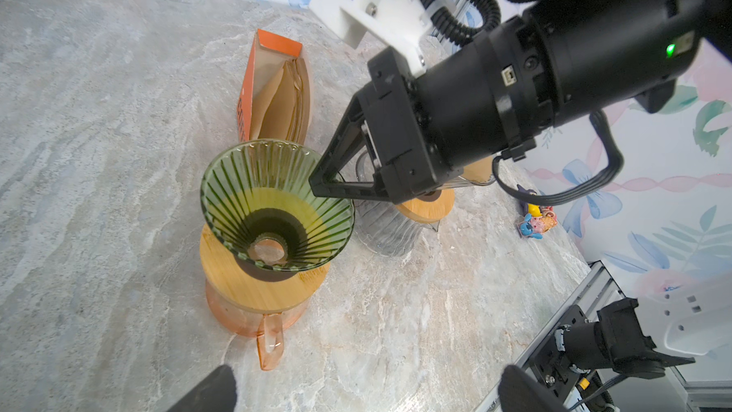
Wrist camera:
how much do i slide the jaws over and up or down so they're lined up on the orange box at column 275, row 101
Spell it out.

Left: eleven centimetres, then up: six centimetres

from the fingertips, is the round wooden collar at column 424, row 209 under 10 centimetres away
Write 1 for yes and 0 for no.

0

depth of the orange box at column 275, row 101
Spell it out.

Thirty-three centimetres

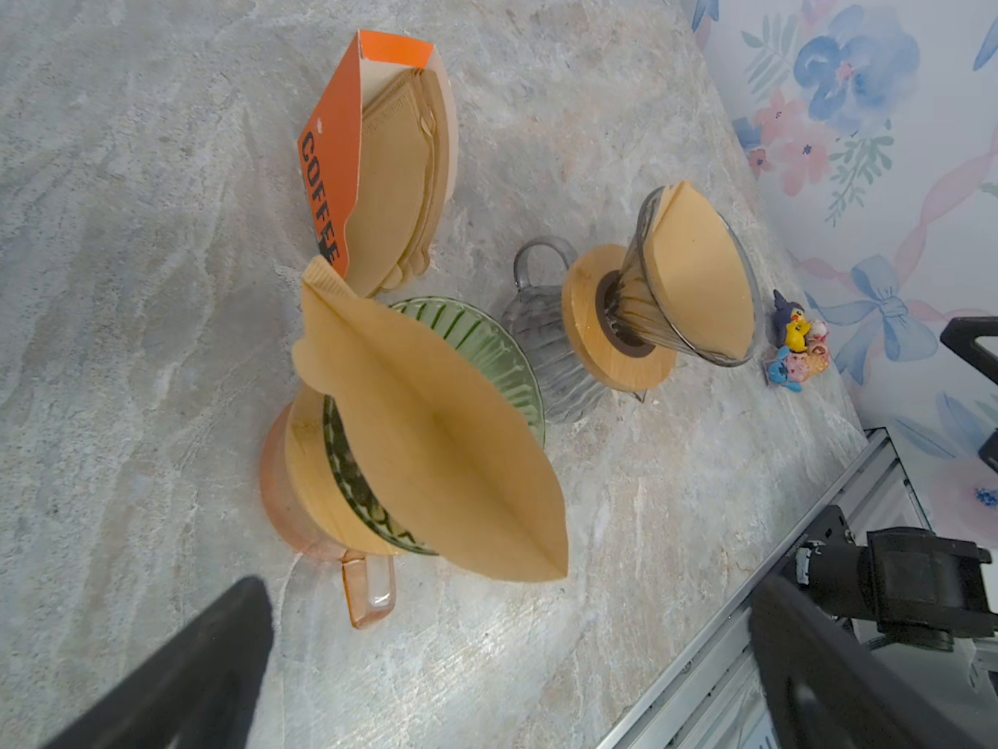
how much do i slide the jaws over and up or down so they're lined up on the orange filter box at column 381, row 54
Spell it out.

Left: eight centimetres, then up: eight centimetres

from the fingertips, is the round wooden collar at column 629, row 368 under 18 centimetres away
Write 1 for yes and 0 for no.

0

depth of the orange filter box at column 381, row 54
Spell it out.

Thirty centimetres

